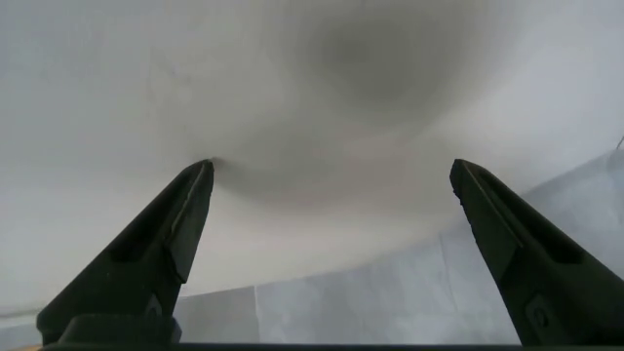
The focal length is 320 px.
The spot at column 611, row 261 has a depth from the camera of 48.7 cm.
The distance from the camera to the spot at column 423, row 336 is 65.9 cm.
As the crow flies, the spot at column 611, row 261 to the spot at column 423, row 336 is 35.1 cm.
